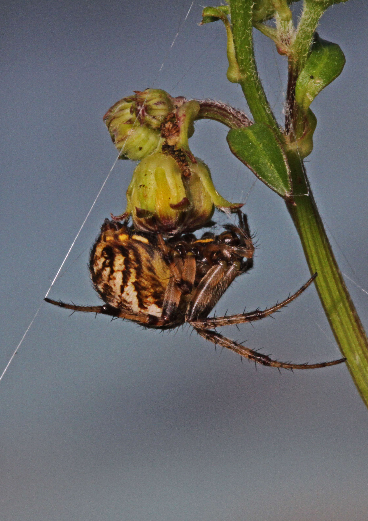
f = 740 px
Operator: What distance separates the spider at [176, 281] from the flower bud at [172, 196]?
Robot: 1.1 centimetres
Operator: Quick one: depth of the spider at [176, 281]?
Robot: 5.5 centimetres
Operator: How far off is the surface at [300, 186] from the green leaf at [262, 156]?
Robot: 0.4 centimetres
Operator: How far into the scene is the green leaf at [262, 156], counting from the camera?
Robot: 4.0 centimetres
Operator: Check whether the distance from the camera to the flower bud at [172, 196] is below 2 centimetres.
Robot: no
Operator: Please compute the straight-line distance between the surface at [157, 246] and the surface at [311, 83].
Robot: 1.8 centimetres
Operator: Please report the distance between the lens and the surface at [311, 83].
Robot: 4.0 centimetres
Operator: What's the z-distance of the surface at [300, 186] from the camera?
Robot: 4.2 centimetres
